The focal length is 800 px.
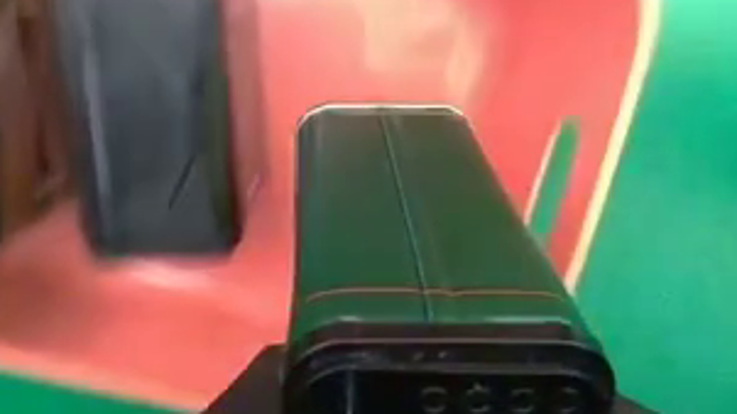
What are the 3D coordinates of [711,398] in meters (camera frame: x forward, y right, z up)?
(0.259, 0.111, -0.062)

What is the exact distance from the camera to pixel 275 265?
0.229 metres

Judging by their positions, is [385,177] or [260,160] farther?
[260,160]

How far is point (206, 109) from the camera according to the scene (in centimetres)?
14.6

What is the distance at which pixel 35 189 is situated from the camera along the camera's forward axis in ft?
0.568

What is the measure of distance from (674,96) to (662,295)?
6.1cm

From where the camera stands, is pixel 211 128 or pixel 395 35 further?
pixel 395 35

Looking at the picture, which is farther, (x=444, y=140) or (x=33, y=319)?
(x=33, y=319)

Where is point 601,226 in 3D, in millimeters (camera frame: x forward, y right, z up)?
(244, 70, -6)

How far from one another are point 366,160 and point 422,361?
0.161 ft

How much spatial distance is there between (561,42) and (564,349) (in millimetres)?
132

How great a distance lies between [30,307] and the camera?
20.0 centimetres

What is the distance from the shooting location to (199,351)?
207 millimetres

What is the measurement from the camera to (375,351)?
0.072 m

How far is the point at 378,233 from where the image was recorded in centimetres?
9.3

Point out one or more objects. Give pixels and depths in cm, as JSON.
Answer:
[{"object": "dark grey rectangular box", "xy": [424, 229], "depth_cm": 9.4}]

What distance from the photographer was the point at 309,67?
0.722 feet
